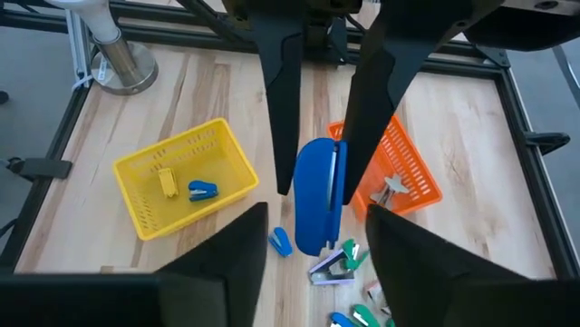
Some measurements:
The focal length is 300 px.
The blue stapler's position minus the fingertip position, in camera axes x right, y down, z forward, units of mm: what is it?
(-2, -6, -14)

